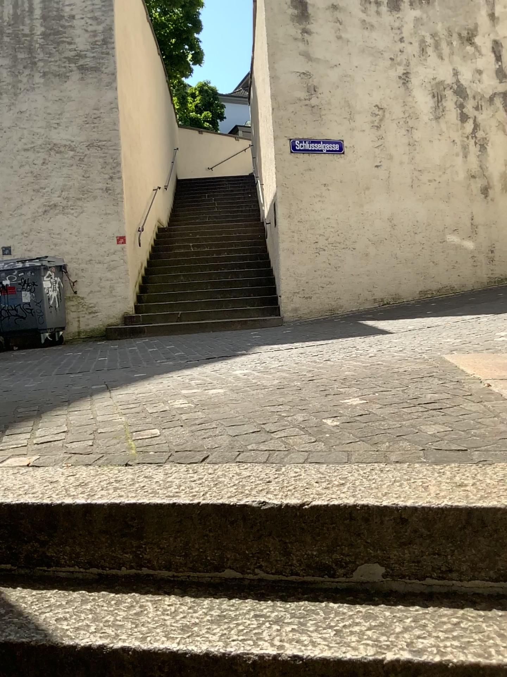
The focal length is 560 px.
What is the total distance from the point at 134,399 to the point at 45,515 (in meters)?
1.20

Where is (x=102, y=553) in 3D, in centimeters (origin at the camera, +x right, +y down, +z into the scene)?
(-37, 53, 138)

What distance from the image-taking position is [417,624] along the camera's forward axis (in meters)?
1.09

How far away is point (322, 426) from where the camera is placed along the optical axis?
1.93 meters

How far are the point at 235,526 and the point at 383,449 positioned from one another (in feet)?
1.76

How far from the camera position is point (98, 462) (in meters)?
1.67

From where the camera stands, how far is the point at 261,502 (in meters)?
1.29

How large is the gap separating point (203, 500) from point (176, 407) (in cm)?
106

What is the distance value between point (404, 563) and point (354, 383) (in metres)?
1.49

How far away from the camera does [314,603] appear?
1189 mm

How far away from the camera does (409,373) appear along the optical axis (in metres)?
2.92

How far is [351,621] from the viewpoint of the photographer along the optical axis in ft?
3.64

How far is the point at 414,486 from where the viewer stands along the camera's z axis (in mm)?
1318

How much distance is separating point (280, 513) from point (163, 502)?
0.28 meters

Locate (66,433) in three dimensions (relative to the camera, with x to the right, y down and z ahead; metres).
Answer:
(-0.68, 0.35, 2.04)

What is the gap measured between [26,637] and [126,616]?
20 cm

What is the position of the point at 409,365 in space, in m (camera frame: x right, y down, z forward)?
(0.88, 0.16, 3.19)

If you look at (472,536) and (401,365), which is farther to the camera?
(401,365)

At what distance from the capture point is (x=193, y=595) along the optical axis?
126 cm
